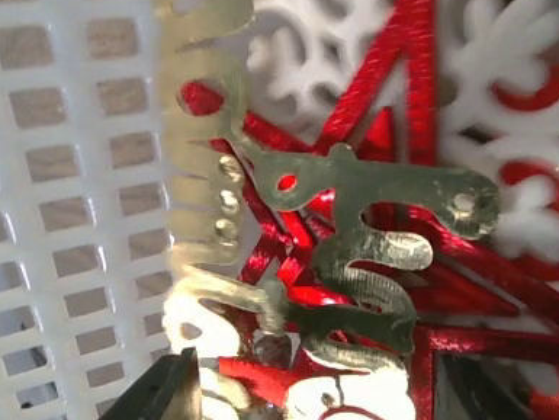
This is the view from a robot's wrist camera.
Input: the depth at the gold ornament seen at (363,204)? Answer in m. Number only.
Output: 0.087
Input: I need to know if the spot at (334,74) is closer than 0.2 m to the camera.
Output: yes
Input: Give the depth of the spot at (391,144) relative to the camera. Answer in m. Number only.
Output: 0.086
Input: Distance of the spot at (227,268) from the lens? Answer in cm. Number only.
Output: 11.6
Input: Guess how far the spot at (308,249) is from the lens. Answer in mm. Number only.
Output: 96
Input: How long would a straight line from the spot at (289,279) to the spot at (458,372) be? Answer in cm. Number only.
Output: 3.2
